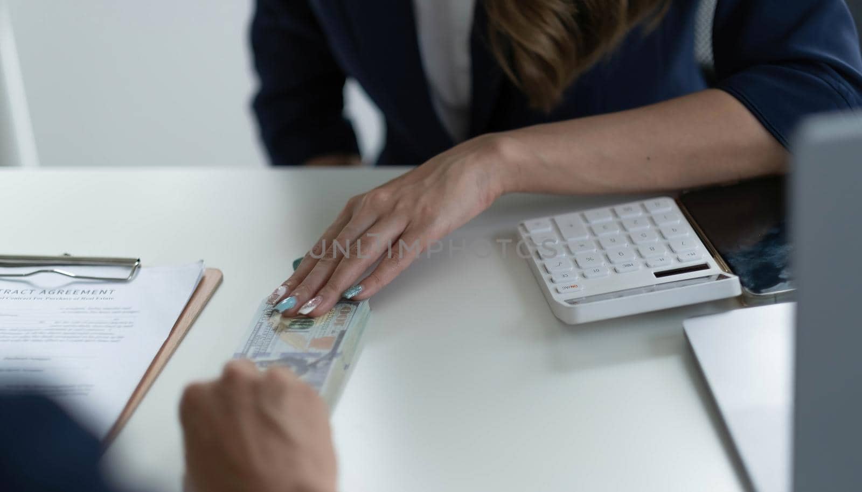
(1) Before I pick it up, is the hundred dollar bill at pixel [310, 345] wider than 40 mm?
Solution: yep
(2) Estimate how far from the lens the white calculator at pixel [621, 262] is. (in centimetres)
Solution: The white calculator at pixel [621, 262] sits about 79.4 cm away.
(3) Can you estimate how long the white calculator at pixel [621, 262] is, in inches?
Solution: It's about 5.8 in long.
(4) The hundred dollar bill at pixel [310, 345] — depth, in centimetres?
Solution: I'd estimate 75.3 cm.
